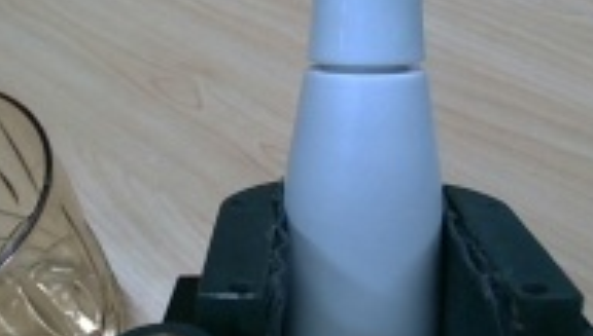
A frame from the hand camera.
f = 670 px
Euclidean distance pixel (535, 103) to pixel (143, 44) (centimetres):
20.0
Distance (pixel (260, 204), pixel (137, 26)) (centimetres):
29.1
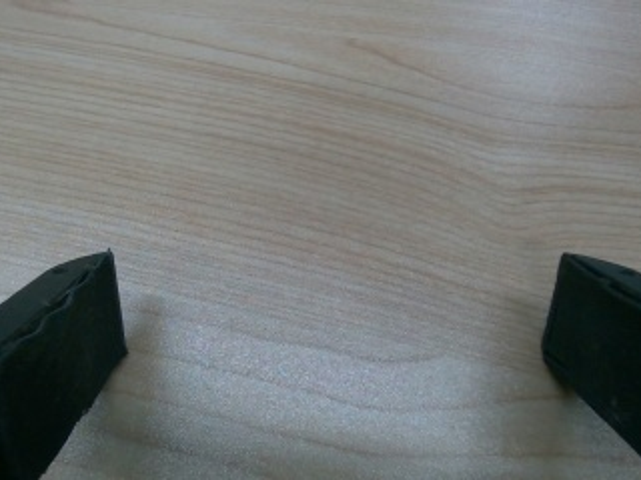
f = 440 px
Euclidean distance pixel (25, 403) to pixel (169, 303) (centimetres):
4.5
Distance (pixel (267, 67), pixel (349, 413)) (centimetres):
10.3
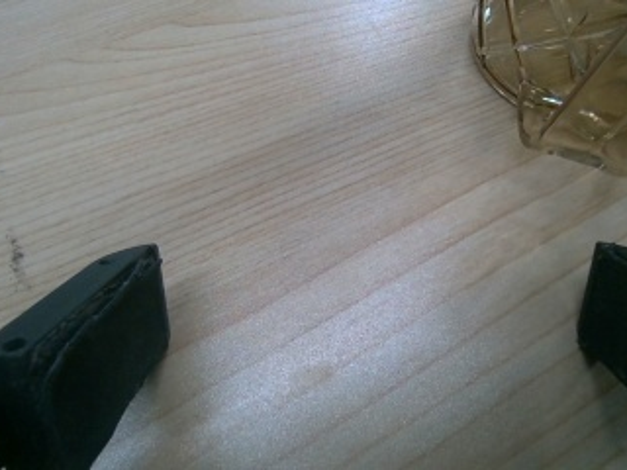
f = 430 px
Euclidean distance pixel (402, 353) to pixel (61, 132) (centimetres):
11.5
Distance (pixel (267, 65), pixel (263, 36)) (centimetres):
1.4
